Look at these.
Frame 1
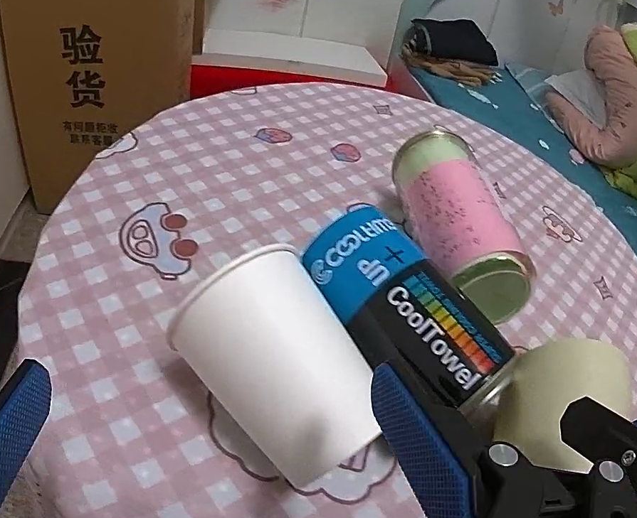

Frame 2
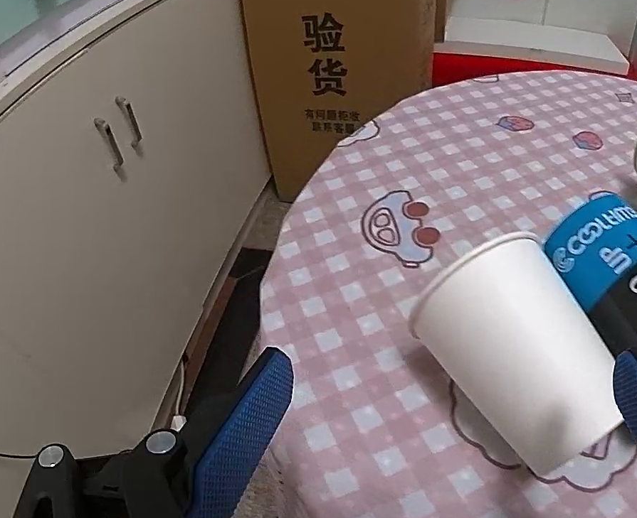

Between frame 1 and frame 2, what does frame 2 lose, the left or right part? right
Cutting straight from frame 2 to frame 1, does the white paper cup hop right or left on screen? left
